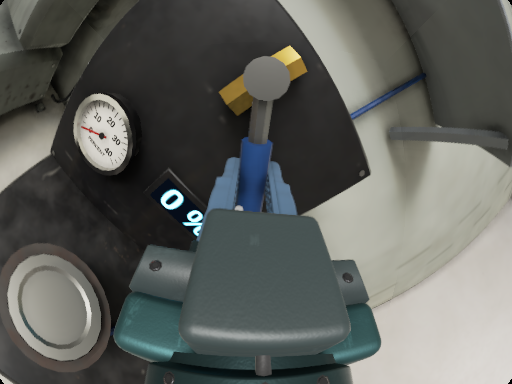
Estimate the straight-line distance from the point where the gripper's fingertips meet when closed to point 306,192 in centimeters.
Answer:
8.2

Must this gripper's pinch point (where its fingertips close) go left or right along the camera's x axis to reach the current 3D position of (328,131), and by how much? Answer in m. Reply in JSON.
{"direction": "right", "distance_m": 0.077}

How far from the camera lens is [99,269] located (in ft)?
0.624

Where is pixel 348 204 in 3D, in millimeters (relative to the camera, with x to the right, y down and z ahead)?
(226, 31, 429)

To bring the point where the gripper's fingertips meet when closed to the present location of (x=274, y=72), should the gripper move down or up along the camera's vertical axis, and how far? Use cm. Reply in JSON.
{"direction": "up", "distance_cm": 4.8}

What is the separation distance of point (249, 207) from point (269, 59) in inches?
4.19

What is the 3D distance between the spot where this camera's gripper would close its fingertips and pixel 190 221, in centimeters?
11.9

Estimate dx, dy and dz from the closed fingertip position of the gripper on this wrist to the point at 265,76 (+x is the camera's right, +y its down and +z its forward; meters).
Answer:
(0.009, -0.046, -0.071)

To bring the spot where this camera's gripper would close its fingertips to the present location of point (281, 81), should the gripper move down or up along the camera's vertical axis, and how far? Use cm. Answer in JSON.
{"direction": "up", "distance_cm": 4.4}

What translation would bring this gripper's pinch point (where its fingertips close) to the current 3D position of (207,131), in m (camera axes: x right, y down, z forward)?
(-0.045, -0.038, 0.010)

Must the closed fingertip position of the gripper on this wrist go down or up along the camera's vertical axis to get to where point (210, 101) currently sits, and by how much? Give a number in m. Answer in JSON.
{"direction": "up", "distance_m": 0.063}

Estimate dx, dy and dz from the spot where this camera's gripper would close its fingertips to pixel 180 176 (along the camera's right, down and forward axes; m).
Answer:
(-0.082, 0.004, 0.036)

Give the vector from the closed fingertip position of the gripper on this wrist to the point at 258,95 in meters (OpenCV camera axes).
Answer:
(0.004, -0.036, -0.064)

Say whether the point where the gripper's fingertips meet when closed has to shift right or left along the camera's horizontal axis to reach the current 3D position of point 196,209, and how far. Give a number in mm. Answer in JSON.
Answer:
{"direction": "left", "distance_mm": 69}

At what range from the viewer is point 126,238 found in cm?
26.0

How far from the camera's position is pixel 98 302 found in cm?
12.2

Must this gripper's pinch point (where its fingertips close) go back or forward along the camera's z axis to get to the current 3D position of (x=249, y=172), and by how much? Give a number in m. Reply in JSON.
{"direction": "back", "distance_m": 0.035}

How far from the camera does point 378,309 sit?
85.7cm

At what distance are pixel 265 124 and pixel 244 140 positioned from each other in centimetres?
1.9
